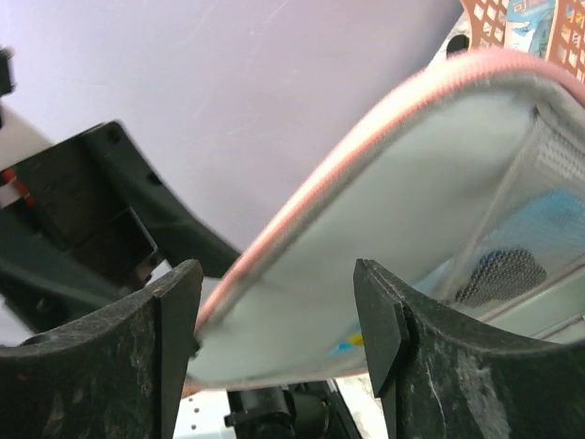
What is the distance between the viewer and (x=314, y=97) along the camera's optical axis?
0.572m

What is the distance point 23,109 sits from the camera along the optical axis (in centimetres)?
46.6

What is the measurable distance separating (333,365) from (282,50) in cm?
44.2

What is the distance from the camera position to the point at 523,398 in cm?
4.8

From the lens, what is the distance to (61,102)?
47.4 centimetres

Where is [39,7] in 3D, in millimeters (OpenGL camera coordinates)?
(-288, 242, -420)

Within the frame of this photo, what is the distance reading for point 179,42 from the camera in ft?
1.578

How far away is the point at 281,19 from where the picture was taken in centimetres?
50.2

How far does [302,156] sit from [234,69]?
177 millimetres

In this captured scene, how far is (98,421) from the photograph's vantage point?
0.070 meters

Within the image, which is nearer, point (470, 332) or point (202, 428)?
point (470, 332)

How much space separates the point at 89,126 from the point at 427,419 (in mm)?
545

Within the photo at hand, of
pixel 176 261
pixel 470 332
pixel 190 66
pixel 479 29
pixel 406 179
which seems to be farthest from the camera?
pixel 190 66

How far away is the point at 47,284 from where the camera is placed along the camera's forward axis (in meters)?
0.160

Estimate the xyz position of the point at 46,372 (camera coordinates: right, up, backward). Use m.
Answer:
(-0.036, -0.022, -0.054)

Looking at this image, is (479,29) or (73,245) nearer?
(73,245)

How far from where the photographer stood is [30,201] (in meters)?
0.185

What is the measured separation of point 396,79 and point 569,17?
276mm

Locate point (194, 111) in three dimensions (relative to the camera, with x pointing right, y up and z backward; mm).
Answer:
(-140, 155, -532)

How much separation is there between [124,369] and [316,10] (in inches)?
21.29

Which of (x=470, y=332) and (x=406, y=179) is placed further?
(x=406, y=179)

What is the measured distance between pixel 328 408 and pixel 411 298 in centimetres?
45.9

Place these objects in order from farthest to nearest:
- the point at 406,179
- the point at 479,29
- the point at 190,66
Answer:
1. the point at 190,66
2. the point at 479,29
3. the point at 406,179
